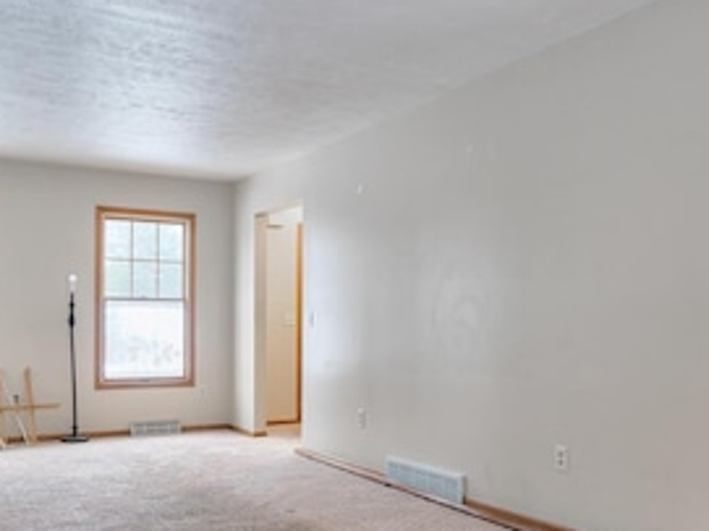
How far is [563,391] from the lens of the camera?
3.93m

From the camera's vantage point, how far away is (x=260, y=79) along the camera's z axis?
4797 mm

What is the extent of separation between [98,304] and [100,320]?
0.49ft

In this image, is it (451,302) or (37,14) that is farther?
(451,302)

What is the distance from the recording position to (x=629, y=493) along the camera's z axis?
350cm

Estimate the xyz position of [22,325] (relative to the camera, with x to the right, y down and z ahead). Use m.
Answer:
(-3.01, 0.57, 7.08)

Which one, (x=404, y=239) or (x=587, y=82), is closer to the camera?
(x=587, y=82)

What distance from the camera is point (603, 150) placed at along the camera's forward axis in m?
3.81

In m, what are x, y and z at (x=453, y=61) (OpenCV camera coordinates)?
(0.55, -1.10, 4.47)

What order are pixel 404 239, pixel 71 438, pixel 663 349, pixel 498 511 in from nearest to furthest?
pixel 663 349 < pixel 498 511 < pixel 404 239 < pixel 71 438

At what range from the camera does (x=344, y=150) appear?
616 cm

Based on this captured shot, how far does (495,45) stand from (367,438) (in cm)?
287

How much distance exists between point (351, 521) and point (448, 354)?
1.24 m

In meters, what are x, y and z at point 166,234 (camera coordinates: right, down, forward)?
(-1.88, -0.28, 7.90)

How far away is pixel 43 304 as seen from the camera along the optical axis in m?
7.19

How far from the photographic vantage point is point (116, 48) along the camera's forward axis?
4275 mm

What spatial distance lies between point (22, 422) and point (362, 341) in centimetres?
338

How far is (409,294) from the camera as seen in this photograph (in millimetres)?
5263

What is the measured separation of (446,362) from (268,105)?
6.76 ft

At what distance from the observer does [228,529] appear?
3966mm

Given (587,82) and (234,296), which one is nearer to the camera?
(587,82)

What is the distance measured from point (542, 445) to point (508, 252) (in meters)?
1.08

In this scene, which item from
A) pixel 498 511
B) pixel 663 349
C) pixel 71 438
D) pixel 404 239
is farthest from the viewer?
pixel 71 438
